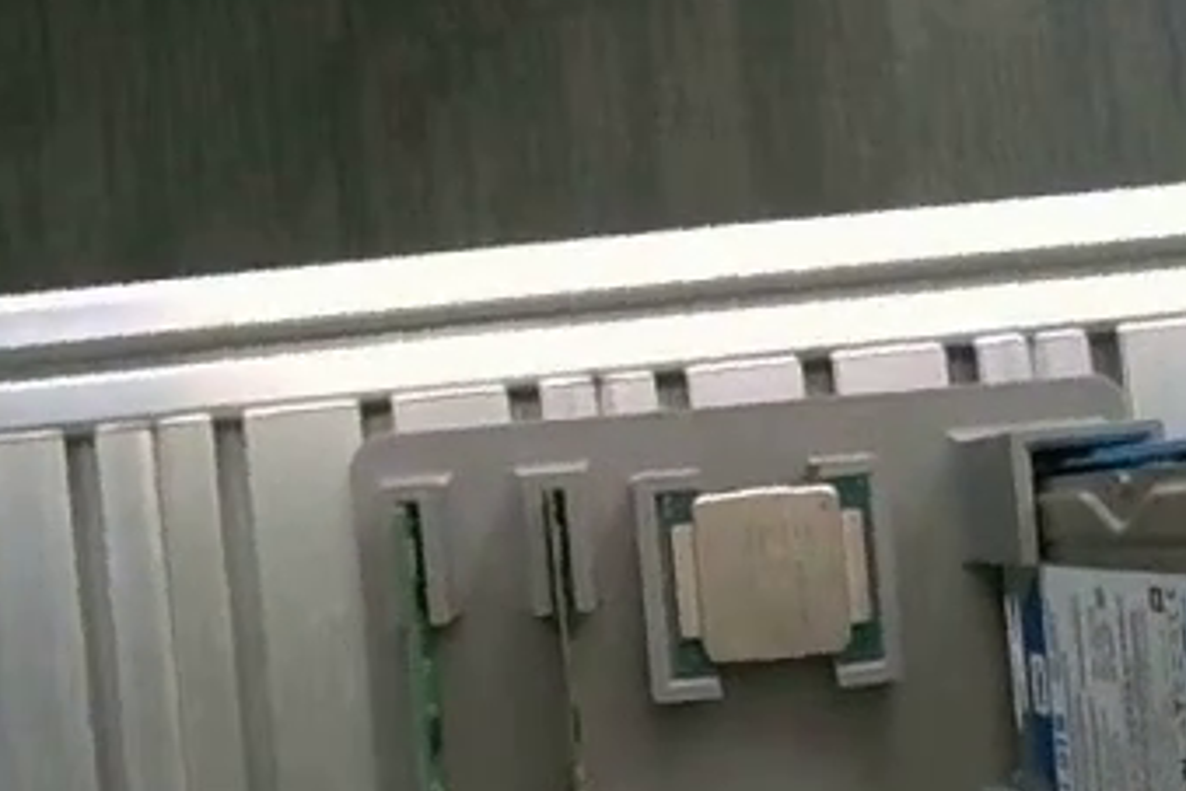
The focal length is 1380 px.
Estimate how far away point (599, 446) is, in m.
0.36
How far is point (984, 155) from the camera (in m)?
1.25
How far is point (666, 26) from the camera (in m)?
1.24
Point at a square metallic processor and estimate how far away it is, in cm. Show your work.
Pixel: (774, 582)
Endpoints: (680, 581), (861, 567)
Size in the image = √((861 − 680)² + (581 − 567)²) = 182 px
Physical size ≈ 4.7 cm
Depth = focal length × physical size ÷ size in the image = 1380 × 4.7 ÷ 182 = 35.6 cm
